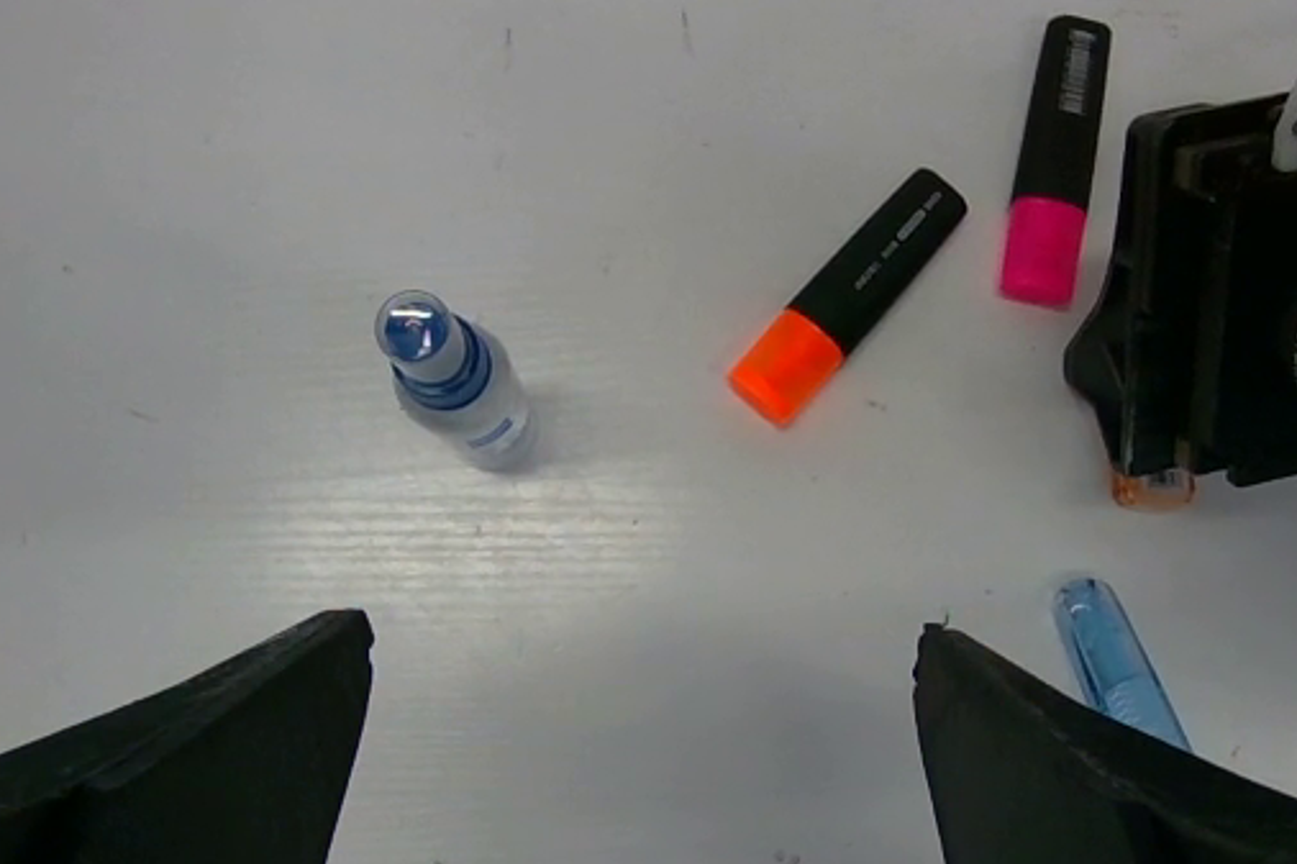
### the orange-tipped highlighter at pixel (806, 347), width
Answer in inches. Just the number.
1.0

### camera to the blue-capped bottle at pixel (457, 385) distance pls
Answer in inches. Just the number.
9.5

### How far into the scene is the orange-tipped highlighter at pixel (806, 347), counting from the camera, in inches? Just the number.
13.4

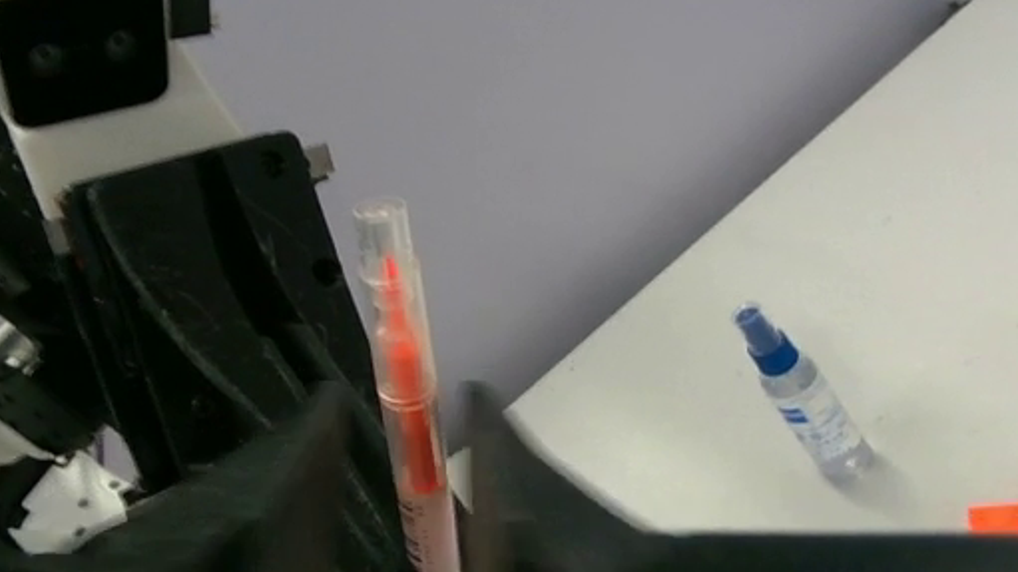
### the blue-capped bottle at pixel (793, 381), width
Answer in inches. Just the number.
1.1

### camera to the blue-capped bottle at pixel (793, 381) distance pls
Answer in inches. Just the number.
16.8

